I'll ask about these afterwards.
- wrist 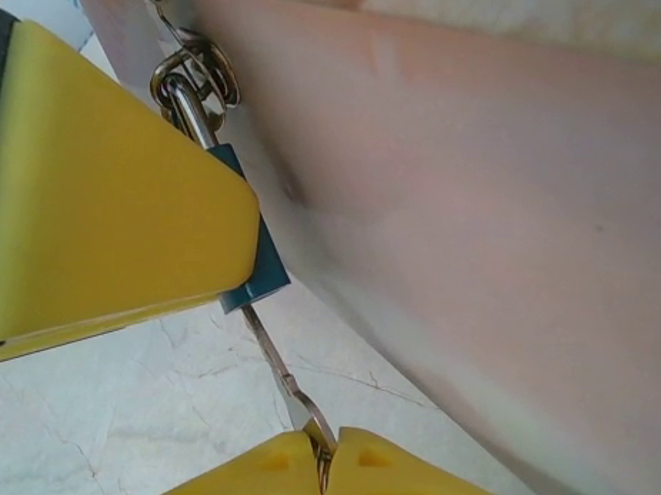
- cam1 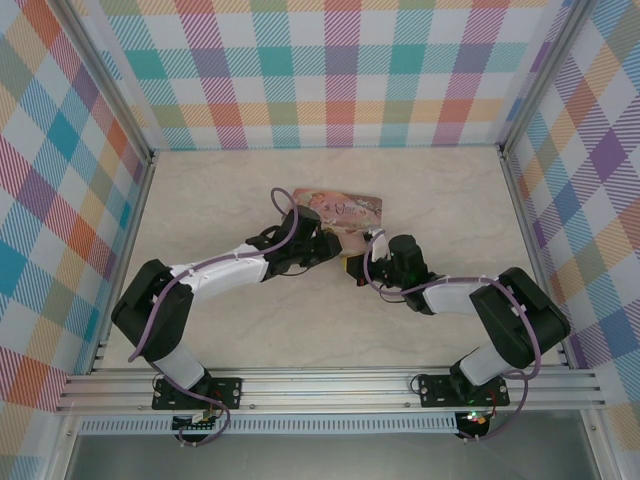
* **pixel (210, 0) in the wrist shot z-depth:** 8.1 cm.
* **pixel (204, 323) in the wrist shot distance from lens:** 25.7 cm.
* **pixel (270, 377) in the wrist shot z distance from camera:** 21.9 cm.
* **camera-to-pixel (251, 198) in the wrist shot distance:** 8.2 cm.
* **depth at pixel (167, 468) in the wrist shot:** 22.6 cm.
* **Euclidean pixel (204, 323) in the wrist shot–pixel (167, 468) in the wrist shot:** 6.4 cm.
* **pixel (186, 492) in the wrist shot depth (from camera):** 7.0 cm.
